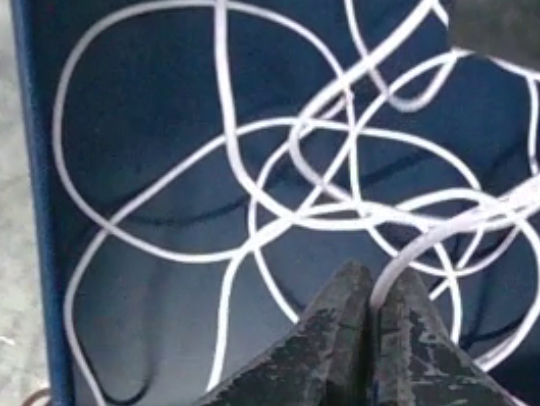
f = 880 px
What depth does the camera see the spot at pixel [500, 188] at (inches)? 10.1 inches
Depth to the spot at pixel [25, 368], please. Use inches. 9.7 inches
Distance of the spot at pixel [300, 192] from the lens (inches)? 9.8 inches
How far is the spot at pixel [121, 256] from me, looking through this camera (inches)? 9.6 inches
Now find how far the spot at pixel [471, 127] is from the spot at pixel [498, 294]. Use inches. 2.0 inches
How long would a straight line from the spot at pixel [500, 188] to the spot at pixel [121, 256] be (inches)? 4.3 inches
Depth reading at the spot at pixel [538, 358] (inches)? 10.5 inches
